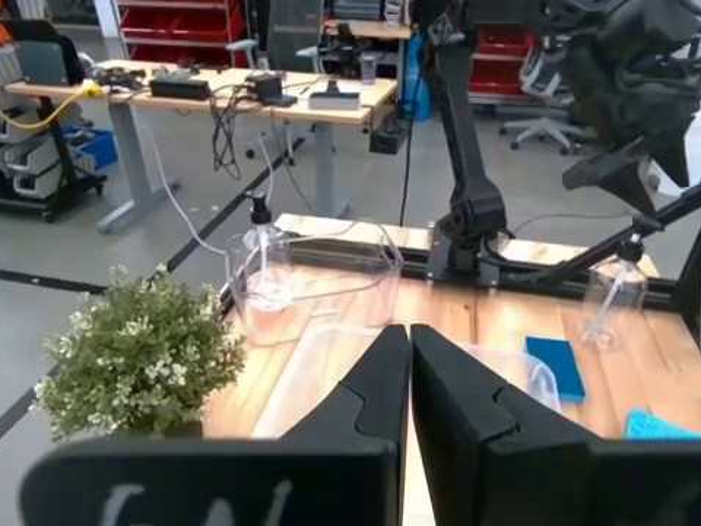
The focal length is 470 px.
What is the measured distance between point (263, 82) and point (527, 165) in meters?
2.219

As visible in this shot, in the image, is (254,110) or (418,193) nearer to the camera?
(254,110)

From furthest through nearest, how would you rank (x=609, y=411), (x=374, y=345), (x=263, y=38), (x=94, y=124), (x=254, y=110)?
(x=263, y=38)
(x=94, y=124)
(x=254, y=110)
(x=609, y=411)
(x=374, y=345)

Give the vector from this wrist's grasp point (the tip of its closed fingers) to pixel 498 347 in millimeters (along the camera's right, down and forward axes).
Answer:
(207, 105, 585)

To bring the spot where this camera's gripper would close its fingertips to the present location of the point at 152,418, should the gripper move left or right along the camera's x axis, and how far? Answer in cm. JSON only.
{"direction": "left", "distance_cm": 19.7}

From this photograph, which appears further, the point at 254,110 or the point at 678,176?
the point at 254,110

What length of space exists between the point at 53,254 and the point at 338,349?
2.403m

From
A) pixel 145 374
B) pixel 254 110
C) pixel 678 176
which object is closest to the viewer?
pixel 145 374

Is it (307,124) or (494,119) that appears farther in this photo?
(494,119)

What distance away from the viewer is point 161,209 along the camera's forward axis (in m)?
2.966

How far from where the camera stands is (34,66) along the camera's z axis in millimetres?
2347

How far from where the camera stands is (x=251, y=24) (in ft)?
13.403

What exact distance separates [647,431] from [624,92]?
1.281 ft

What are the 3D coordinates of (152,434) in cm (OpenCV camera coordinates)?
(-18.5, 16.1, 44.7)

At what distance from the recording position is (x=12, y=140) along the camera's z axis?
8.378ft

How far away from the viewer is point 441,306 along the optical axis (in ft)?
2.549

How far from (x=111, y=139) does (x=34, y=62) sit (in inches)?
42.65

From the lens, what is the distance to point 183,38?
4582 mm

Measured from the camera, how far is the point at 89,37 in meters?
5.272

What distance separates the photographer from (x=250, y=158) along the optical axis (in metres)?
3.611

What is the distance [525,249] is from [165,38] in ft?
15.718

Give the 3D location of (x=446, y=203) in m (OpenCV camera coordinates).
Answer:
(0.614, -0.377, 3.006)

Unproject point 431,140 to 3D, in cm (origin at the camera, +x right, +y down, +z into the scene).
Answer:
(68.6, -102.4, 396.0)

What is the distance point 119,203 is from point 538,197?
2.678 metres

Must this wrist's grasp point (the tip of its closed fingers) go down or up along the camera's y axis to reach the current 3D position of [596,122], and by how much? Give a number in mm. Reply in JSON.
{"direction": "up", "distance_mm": 178}

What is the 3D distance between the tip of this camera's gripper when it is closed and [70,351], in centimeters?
41.2

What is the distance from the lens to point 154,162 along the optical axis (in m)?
3.306
